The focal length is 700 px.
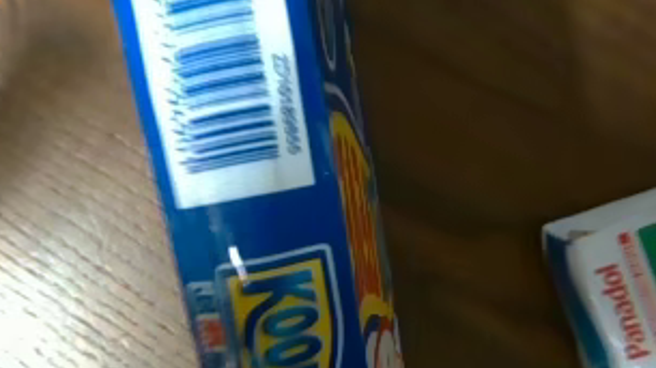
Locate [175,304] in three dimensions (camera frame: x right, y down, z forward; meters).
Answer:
(-0.043, 0.033, 0.191)

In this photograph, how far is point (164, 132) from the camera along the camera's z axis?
8.5cm

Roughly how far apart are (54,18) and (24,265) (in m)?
0.069

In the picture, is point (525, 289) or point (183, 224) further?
point (525, 289)

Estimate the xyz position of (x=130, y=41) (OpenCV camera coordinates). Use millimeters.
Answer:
(-25, -18, 86)

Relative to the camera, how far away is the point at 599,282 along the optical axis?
0.164 m

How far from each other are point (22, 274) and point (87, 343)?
27 millimetres

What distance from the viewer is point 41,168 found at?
187 millimetres

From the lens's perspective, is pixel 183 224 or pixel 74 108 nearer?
pixel 183 224

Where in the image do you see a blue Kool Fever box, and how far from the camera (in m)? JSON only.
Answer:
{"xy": [259, 190], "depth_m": 0.085}

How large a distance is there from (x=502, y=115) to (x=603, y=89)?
0.027 m

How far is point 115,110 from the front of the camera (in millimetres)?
187

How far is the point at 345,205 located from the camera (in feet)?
0.292

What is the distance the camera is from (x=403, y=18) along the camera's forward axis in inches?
7.31

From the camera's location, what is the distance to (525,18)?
186 millimetres

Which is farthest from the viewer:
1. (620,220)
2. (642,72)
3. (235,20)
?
(642,72)

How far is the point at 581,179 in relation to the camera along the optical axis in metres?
0.189

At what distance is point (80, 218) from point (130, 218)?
1.4 centimetres
